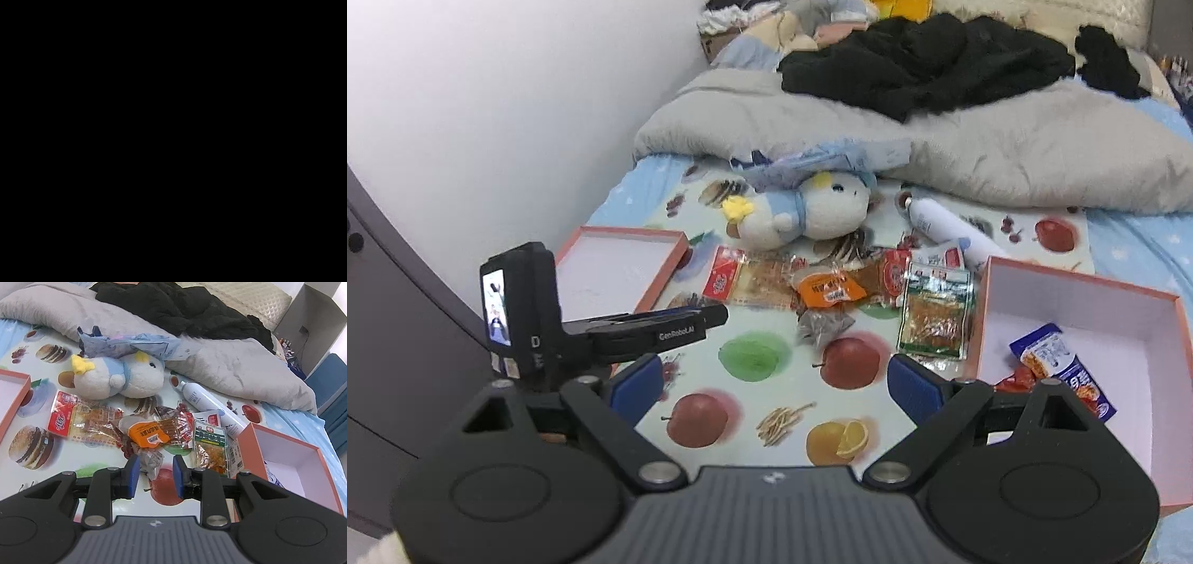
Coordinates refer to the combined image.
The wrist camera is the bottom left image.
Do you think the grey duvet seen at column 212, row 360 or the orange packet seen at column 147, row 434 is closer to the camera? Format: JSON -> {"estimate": "orange packet"}
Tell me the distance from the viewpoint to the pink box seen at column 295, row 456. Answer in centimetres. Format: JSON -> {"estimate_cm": 58}
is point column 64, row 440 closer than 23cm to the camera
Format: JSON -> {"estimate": false}
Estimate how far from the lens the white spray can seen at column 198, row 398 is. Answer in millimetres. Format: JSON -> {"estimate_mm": 571}
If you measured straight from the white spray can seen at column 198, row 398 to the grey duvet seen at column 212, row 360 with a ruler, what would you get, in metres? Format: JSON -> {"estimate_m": 0.20}
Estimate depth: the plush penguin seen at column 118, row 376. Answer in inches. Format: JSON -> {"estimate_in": 17}
